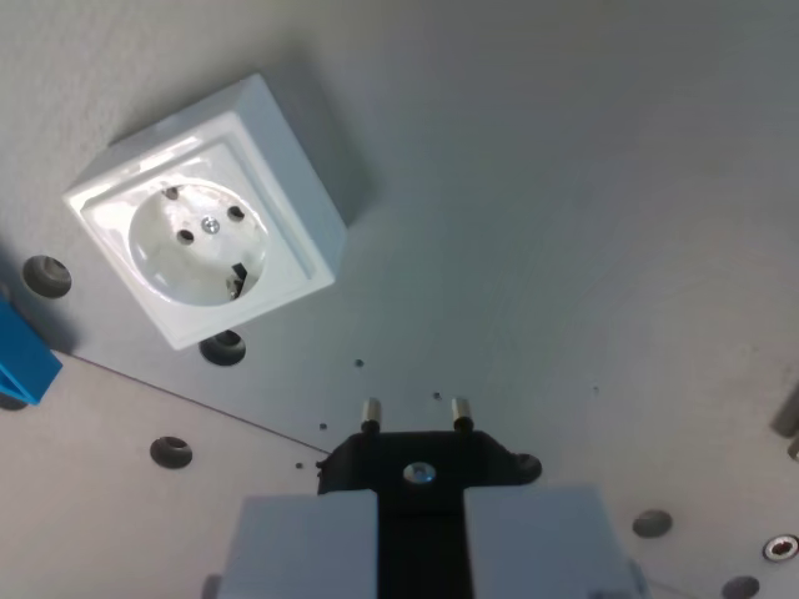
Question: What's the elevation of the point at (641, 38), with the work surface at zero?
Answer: It's 0 centimeters up.

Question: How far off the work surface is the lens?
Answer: The camera is at 26 centimeters.

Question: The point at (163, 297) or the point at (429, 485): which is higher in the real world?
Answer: The point at (429, 485) is higher.

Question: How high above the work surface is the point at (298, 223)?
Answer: Its height is 5 centimeters.

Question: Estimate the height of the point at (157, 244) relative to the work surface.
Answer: It's 4 centimeters up.

